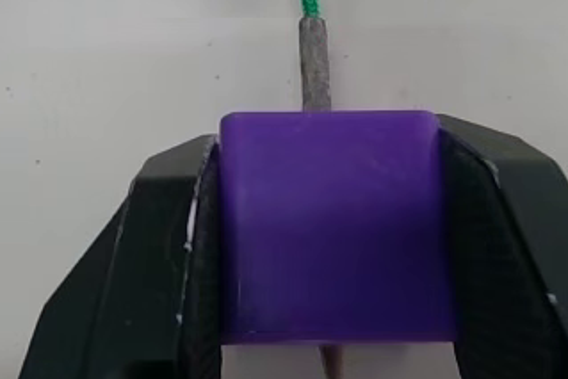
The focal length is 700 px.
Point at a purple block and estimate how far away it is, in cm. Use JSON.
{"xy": [339, 226], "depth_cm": 8.2}
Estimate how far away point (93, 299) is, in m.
0.066
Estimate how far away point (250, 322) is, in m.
0.079
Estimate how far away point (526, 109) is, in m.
0.115
